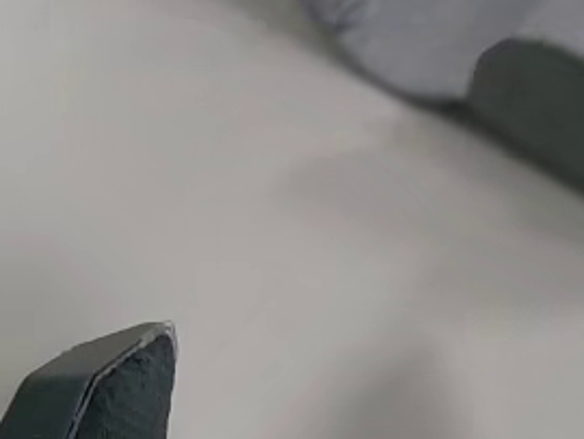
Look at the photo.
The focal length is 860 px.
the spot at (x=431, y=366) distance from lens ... 14 centimeters
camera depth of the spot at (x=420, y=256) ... 15 centimeters
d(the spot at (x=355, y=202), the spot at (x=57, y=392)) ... 9 centimeters
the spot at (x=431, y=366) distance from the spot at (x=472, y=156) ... 5 centimeters
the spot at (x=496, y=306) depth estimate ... 14 centimeters
